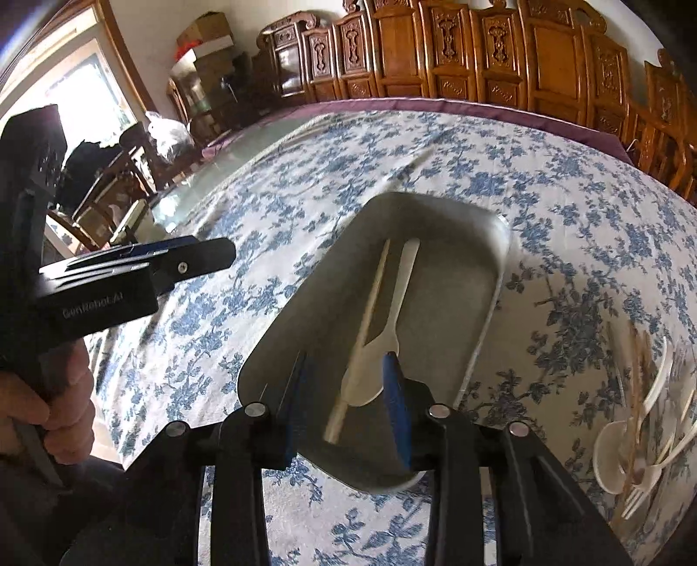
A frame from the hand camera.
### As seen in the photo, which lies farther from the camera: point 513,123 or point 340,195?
Point 513,123

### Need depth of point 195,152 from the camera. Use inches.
52.8 in

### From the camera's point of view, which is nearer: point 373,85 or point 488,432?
Point 488,432

